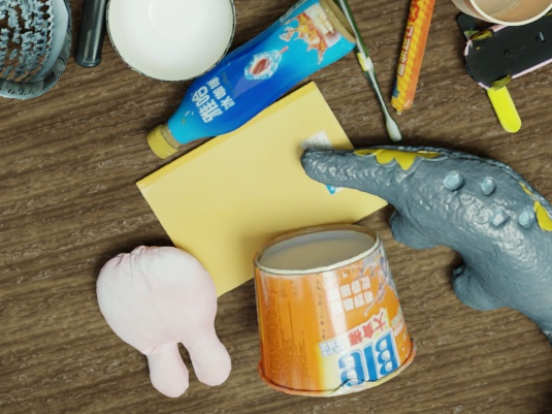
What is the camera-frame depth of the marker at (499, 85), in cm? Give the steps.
Opposite edges: (465, 14), (510, 133)
Real span across the view ≈ 12.0 cm
Span in the image = √((510 − 465)² + (133 − 14)²) = 127 px
Focal length ≈ 950 px
Distance from the camera = focal length × real span ÷ span in the image = 950 × 12.0 ÷ 127 = 89.8 cm
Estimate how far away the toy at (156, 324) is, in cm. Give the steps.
Opposite edges: (139, 246), (181, 395)
Real span across the view ≈ 15.4 cm
Span in the image = √((181 − 139)² + (395 − 246)²) = 155 px
Distance from the camera = focal length × real span ÷ span in the image = 950 × 15.4 ÷ 155 = 94.4 cm
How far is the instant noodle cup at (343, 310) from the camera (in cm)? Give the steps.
Opposite edges: (333, 224), (333, 396)
Real span across the view ≈ 15.9 cm
Span in the image = 396 − 224 = 172 px
Distance from the camera = focal length × real span ÷ span in the image = 950 × 15.9 ÷ 172 = 87.8 cm
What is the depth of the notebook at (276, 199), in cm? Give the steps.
Opposite edges: (174, 244), (351, 142)
Real span across the view ≈ 20.1 cm
Span in the image = √((351 − 174)² + (244 − 142)²) = 204 px
Distance from the camera = focal length × real span ÷ span in the image = 950 × 20.1 ÷ 204 = 93.6 cm
